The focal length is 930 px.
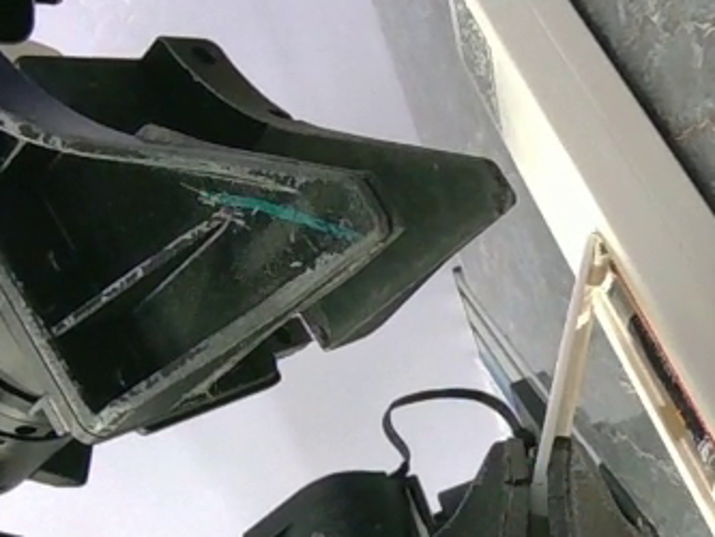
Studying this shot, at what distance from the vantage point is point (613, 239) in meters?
0.160

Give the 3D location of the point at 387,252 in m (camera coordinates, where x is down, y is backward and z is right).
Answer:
(-0.004, -0.244, 0.009)

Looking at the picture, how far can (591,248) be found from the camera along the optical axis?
6.51 inches

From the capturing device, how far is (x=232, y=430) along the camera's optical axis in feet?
2.397

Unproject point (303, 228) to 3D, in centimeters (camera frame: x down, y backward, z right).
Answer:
(-0.8, -19.3, -1.0)

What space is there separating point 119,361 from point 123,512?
0.561 m

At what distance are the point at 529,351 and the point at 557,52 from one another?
0.953ft

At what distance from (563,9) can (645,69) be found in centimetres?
2.9

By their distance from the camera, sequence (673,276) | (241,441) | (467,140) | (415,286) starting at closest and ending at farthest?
(673,276) < (415,286) < (467,140) < (241,441)

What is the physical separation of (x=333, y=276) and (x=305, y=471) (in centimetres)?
57.0

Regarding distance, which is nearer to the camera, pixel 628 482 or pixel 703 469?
pixel 703 469

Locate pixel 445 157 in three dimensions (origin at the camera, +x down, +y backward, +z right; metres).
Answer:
(-0.027, -0.231, 0.022)

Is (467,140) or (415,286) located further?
(467,140)

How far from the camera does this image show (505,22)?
197 millimetres

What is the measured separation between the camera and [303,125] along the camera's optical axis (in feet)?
0.854

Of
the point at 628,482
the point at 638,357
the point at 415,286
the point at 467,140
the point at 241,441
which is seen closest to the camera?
the point at 638,357

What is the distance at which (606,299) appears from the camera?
17.6 cm

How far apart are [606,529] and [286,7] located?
0.595 m

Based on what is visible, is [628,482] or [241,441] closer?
[628,482]

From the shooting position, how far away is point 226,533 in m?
0.748

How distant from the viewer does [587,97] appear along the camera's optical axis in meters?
0.179

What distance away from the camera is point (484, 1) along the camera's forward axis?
0.668 feet

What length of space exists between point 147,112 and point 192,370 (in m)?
0.099
